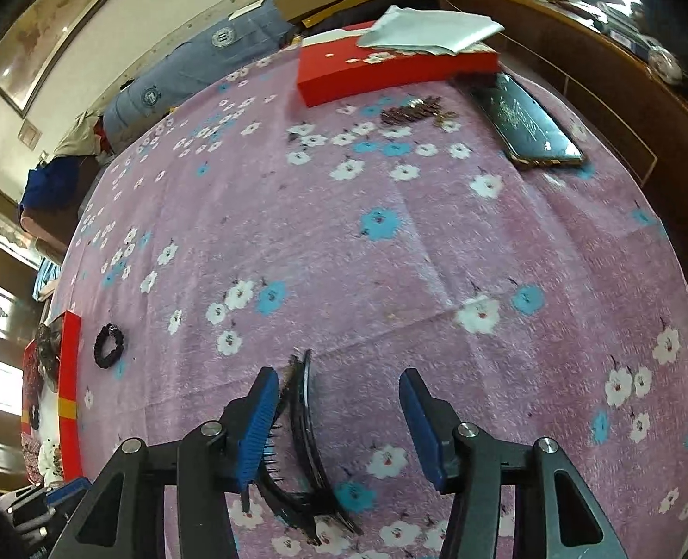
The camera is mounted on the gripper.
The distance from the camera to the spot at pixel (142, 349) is 207 mm.
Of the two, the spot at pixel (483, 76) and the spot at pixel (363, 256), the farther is the spot at pixel (483, 76).
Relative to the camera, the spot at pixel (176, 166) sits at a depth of 332 mm.
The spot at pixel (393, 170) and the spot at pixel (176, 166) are 312 mm apart.
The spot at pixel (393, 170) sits 207 mm from the camera.
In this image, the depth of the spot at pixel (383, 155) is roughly 216 mm.
